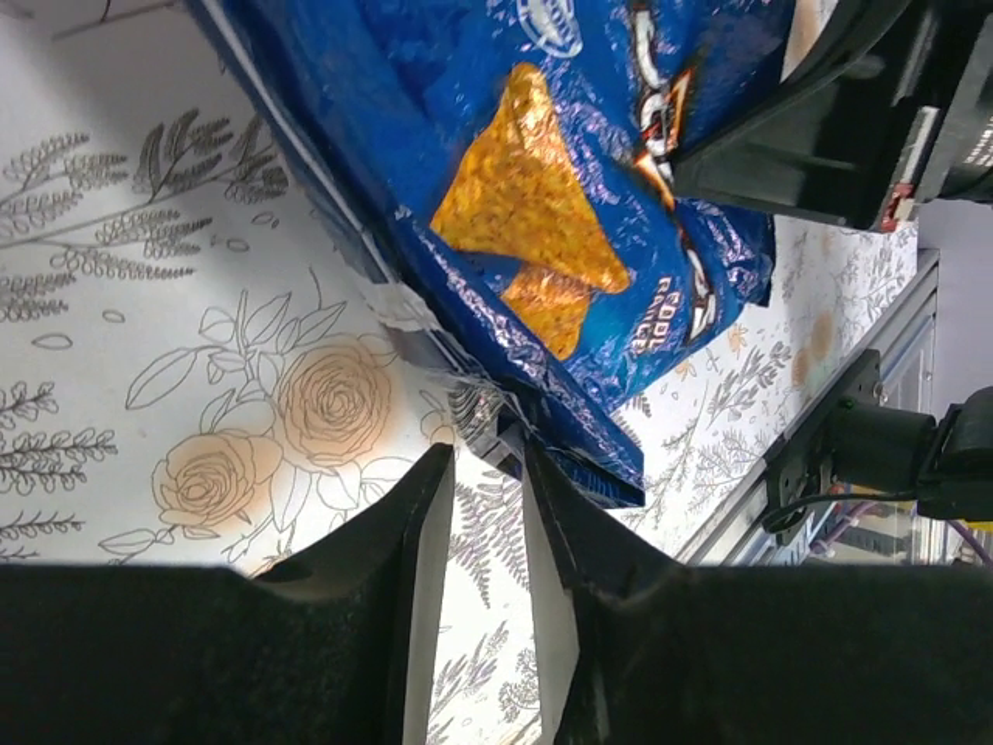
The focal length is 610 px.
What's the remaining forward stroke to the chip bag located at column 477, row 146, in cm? 7.6cm.
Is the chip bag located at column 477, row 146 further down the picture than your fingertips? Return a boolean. False.
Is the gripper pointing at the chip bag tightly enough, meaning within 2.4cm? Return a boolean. False
